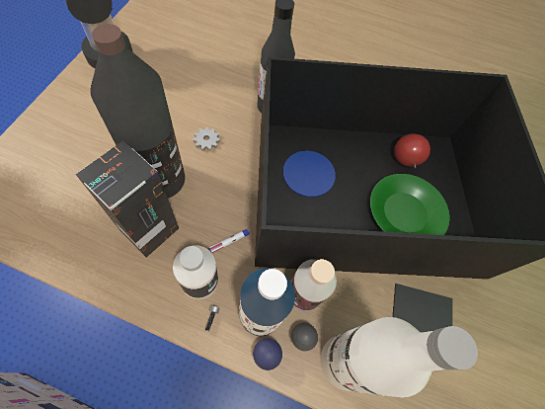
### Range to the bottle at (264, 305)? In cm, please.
I'd say 40 cm.

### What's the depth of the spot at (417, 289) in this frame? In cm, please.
I'd say 60 cm.

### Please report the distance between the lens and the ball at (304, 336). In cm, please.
Around 51 cm.

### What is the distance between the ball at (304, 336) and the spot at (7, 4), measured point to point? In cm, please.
Around 222 cm.

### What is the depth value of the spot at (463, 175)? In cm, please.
69 cm.

